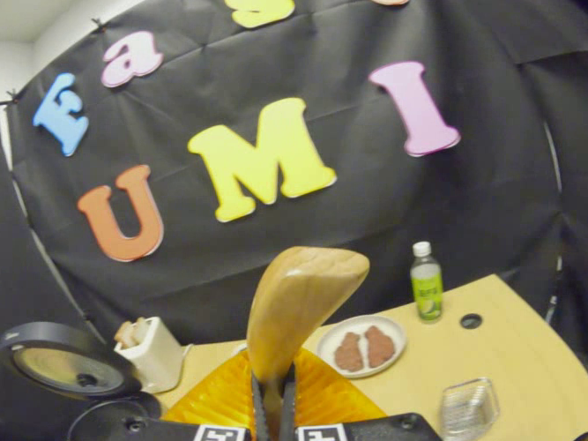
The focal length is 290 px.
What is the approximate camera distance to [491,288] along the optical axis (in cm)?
56.7

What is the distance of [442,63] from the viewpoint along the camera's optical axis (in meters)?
0.637

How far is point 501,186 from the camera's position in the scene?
2.255ft

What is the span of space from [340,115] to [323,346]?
0.661 m

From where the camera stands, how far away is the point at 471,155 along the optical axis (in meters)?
0.684

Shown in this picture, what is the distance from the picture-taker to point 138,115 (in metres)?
0.723

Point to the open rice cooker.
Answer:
(72, 364)

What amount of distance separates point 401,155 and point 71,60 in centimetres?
124.2

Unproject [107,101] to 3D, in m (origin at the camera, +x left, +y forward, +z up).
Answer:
(0.594, 0.703, 0.460)

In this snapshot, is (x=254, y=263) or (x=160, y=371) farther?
(x=254, y=263)

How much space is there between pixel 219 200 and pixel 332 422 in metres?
0.749

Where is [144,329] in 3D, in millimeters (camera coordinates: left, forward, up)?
(388, 612, -321)

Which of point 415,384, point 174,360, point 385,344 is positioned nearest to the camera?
point 415,384

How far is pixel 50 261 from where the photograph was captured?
0.711 meters

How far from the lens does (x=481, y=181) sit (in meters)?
0.694

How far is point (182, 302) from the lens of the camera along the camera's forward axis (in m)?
0.810

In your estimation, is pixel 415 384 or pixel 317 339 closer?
pixel 415 384

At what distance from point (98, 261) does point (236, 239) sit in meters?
0.487
